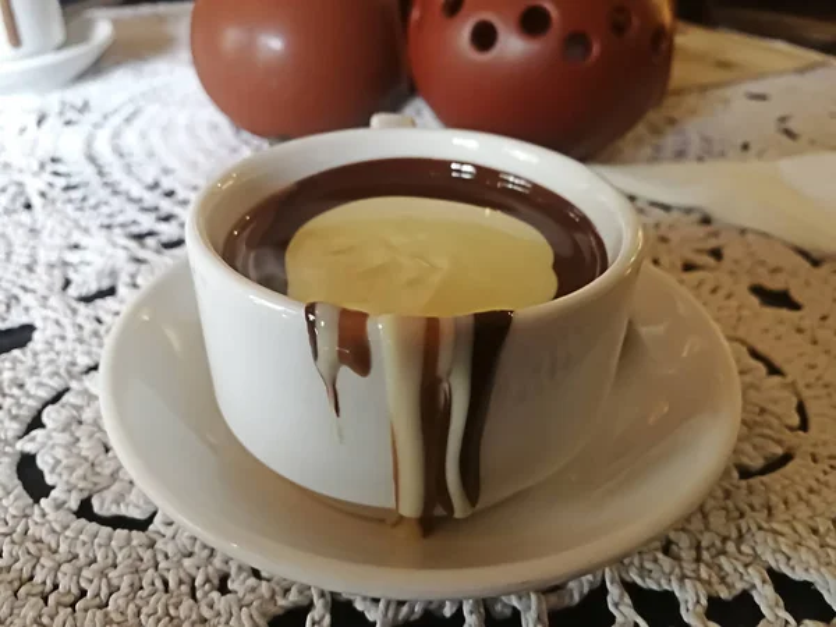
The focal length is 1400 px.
* **required jaw opening for the white ceramic cup seen at (362, 432) (mm):** 85
* **measured distance the white saucer in background seen at (464, 552) to the white ceramic cup seen at (362, 432) (mm):** 34
* **the white saucer in background seen at (464, 552) long side (mm):** 130
